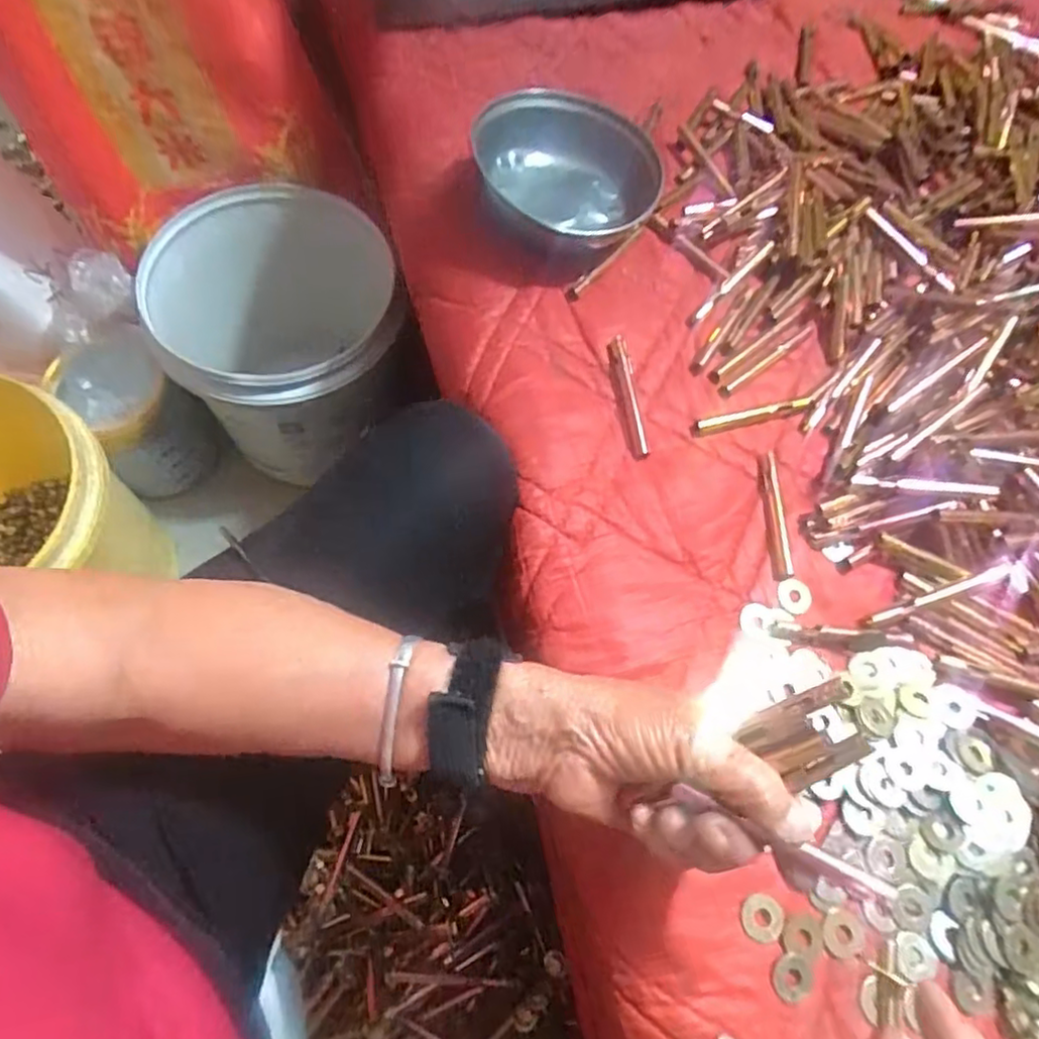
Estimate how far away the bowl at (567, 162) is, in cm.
48.8
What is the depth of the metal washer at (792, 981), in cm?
32.0
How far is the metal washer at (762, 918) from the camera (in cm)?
33.2
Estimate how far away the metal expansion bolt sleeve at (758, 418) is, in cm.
45.6
